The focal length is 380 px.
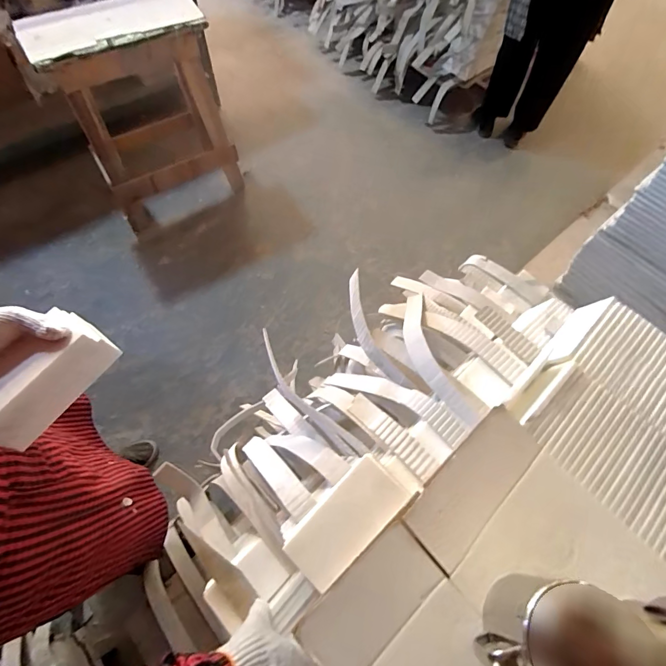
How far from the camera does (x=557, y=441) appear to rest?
1.699 ft

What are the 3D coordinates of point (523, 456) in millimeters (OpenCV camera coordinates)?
(248, 161, 497)

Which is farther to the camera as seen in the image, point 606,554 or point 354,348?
point 354,348

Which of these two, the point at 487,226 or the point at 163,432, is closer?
the point at 163,432

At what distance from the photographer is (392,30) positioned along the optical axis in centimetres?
179.8

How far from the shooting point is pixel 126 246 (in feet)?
4.98

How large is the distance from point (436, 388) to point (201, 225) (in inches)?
52.44

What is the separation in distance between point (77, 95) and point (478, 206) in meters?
1.62

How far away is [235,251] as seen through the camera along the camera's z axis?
1.55 m

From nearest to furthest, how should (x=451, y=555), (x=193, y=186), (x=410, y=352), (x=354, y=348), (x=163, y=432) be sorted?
(x=451, y=555), (x=410, y=352), (x=354, y=348), (x=163, y=432), (x=193, y=186)

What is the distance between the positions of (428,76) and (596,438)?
5.986 ft

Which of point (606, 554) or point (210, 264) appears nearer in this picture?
point (606, 554)

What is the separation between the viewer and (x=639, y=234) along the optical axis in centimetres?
97.6

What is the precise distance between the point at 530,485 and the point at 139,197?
1.62 m

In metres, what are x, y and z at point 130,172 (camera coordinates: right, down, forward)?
(-0.761, -0.603, 1.433)

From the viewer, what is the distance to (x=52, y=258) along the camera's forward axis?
1.48m

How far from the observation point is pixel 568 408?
54.0cm

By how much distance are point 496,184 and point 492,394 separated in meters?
1.57

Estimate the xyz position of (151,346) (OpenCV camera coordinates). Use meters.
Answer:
(-0.631, 0.046, 1.329)

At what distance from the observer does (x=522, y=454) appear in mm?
498

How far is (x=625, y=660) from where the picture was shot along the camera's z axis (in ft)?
1.08

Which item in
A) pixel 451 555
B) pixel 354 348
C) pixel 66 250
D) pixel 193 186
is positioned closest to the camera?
pixel 451 555

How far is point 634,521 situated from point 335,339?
0.77 meters
